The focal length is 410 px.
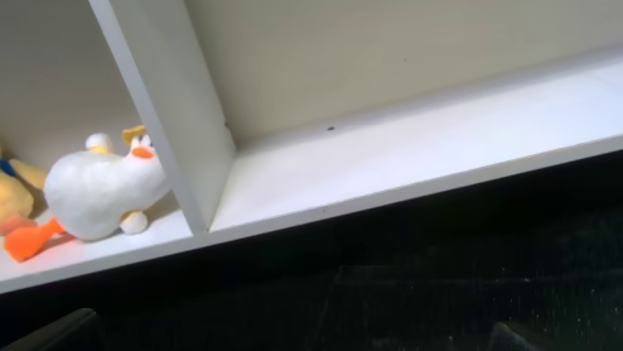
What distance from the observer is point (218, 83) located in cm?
46.2

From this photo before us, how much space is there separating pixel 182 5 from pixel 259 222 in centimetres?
24.1

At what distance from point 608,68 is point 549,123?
0.479 feet

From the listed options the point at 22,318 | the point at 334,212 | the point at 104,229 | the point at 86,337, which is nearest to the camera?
the point at 86,337

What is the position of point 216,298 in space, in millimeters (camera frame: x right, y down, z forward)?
(-90, 117, 383)

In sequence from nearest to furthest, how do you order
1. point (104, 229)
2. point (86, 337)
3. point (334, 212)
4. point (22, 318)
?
point (86, 337) < point (334, 212) < point (104, 229) < point (22, 318)

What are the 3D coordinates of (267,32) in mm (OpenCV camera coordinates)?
(-47, -153, 447)

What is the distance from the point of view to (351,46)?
46.2cm

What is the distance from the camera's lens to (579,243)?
33.5cm

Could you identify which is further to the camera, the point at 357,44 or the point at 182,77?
the point at 357,44

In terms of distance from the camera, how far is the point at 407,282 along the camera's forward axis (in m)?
0.342

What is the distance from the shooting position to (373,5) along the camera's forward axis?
1.467 ft

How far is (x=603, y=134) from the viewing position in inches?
11.84

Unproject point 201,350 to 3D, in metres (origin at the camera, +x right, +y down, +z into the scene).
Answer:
(-0.091, 0.144, 0.330)

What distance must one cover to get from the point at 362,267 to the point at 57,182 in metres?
0.268

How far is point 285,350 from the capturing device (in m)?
0.309

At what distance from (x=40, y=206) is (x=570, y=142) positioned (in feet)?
1.670

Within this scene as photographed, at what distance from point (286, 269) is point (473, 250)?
0.170 m

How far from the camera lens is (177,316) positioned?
1.230ft

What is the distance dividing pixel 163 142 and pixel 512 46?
400 millimetres

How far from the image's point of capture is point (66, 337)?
79 mm

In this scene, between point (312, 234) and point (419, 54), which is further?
point (419, 54)

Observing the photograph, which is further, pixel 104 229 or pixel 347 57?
pixel 347 57
